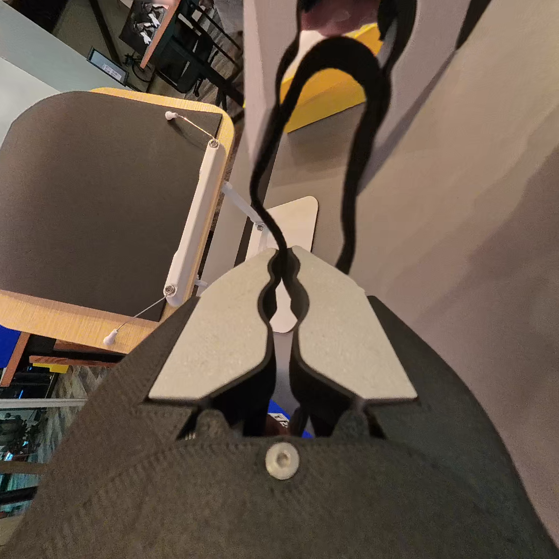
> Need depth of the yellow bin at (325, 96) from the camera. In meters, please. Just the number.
0.422
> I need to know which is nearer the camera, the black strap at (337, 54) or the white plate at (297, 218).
black strap
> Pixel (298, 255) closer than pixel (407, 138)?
yes
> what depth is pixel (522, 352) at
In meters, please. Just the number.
0.211
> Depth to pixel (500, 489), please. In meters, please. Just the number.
0.049
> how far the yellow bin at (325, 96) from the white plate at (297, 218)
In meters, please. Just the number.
0.197
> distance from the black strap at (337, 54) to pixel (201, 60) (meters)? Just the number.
2.678
